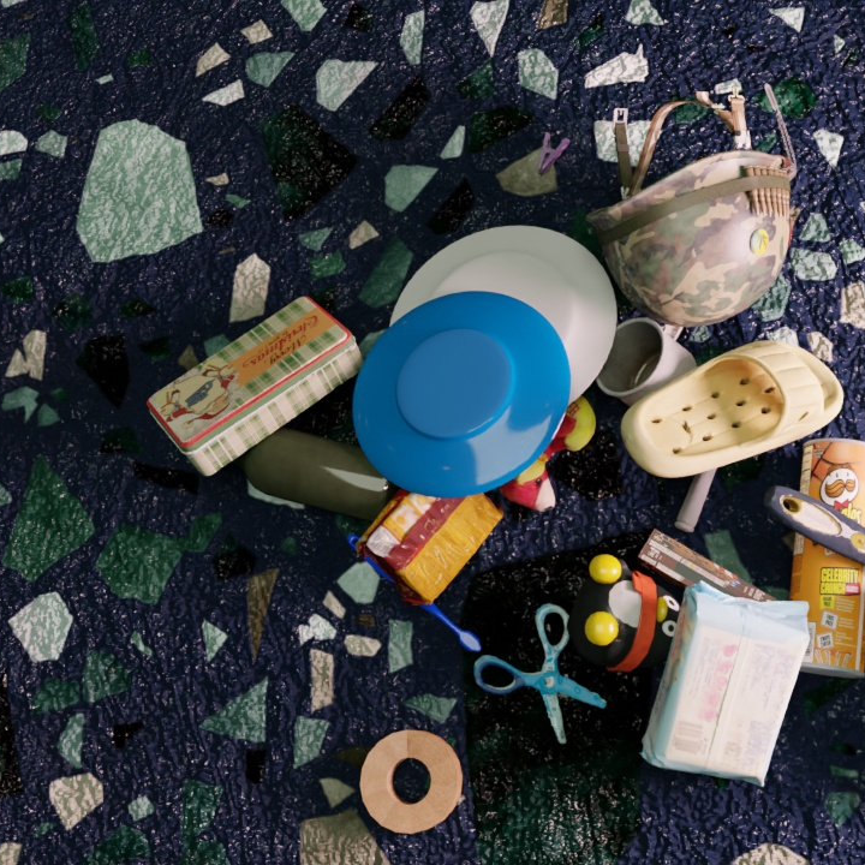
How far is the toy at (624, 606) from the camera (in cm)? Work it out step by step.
Opposite edges: (642, 572), (604, 668)
Real span ~ 9.8 cm
Apparent span = sqrt((642 - 604)**2 + (668 - 572)**2) = 103 px
Focal length ~ 1100 px
Depth = focal length * real span / apparent span = 1100 * 9.8 / 103 = 104.7 cm
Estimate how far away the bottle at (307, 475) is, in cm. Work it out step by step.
Opposite edges: (241, 457), (390, 497)
Real span ~ 15.7 cm
Apparent span = sqrt((390 - 241)**2 + (497 - 457)**2) = 154 px
Depth = focal length * real span / apparent span = 1100 * 15.7 / 154 = 112.1 cm
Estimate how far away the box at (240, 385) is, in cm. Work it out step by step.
Opposite edges: (172, 441), (343, 325)
Real span ~ 21.1 cm
Apparent span = sqrt((343 - 172)**2 + (441 - 325)**2) = 207 px
Depth = focal length * real span / apparent span = 1100 * 21.1 / 207 = 112.1 cm
